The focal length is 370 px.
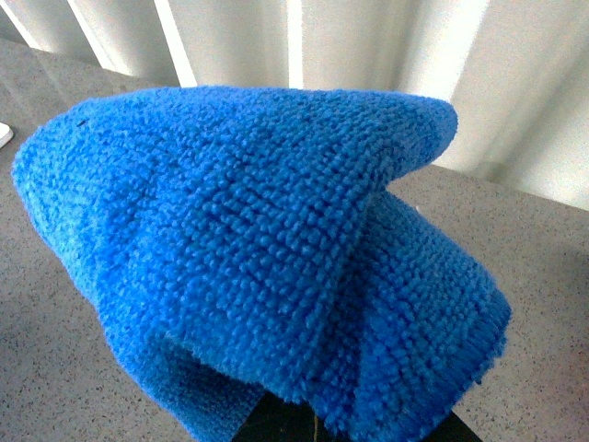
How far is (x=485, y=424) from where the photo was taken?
28.4cm

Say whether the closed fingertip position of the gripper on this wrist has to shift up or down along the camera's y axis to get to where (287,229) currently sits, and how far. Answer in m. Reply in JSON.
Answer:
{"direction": "up", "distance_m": 0.022}

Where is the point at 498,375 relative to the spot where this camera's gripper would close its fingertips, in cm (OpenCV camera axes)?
(16.2, 10.2, 20.3)

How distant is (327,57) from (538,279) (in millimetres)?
312

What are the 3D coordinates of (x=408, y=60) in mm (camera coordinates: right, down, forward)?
(118, -172, 380)

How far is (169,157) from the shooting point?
0.244 feet

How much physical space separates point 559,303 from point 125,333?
389 millimetres

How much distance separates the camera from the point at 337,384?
0.063 meters

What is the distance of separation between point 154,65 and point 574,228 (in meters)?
0.594

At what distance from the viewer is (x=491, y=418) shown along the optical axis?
0.286m

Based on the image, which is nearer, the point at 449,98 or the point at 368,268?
the point at 368,268

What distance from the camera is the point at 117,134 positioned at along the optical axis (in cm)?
8.3

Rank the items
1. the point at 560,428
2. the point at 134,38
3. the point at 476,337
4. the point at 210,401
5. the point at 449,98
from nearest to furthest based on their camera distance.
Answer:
1. the point at 476,337
2. the point at 210,401
3. the point at 560,428
4. the point at 449,98
5. the point at 134,38

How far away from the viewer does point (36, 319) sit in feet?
1.121

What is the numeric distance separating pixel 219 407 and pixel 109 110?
0.077 meters

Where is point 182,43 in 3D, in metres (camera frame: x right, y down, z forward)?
(-0.139, -0.225, 0.449)

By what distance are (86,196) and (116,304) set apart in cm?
2.5

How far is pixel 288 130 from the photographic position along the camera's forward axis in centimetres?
7.4

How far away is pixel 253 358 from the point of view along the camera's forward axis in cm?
6.2

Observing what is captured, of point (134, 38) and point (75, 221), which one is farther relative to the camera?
point (134, 38)

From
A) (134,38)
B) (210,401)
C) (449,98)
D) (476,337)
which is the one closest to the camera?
(476,337)

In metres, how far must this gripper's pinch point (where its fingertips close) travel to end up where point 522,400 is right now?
0.286

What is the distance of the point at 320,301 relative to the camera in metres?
0.063

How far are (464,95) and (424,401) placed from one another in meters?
0.364

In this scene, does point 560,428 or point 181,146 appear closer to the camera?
point 181,146

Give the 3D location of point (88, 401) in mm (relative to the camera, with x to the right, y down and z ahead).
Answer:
(-171, 146, 301)

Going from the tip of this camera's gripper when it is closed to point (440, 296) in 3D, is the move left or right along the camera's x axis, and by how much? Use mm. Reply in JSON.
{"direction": "right", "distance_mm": 19}
